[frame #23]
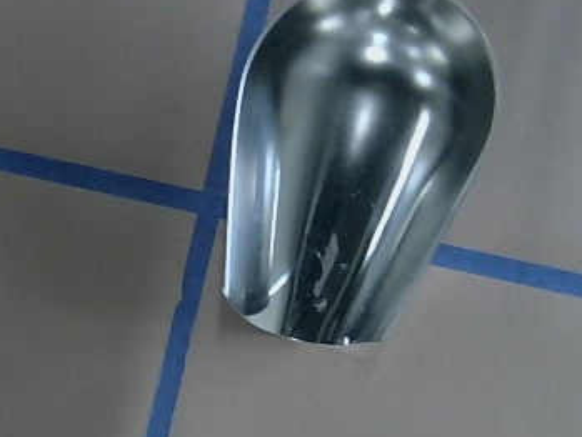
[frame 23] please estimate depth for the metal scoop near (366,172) Approximately 30.7 centimetres.
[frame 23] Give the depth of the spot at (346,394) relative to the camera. About 33.5 centimetres from the camera.
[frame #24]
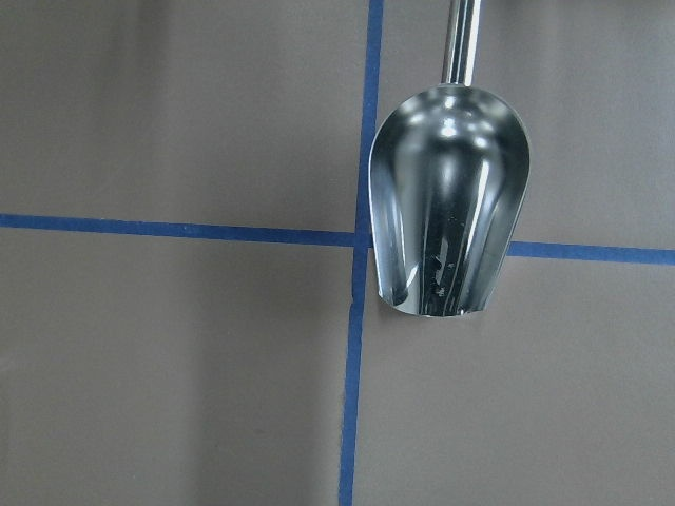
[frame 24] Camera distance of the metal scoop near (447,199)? 30.2 centimetres.
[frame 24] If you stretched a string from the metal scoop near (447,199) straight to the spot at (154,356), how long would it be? Straight line: 23.2 centimetres.
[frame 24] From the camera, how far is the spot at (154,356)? The spot at (154,356) sits about 35.0 centimetres away.
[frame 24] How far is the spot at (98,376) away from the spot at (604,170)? It comes to 38.1 centimetres.
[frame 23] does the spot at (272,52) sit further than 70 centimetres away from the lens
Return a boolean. false
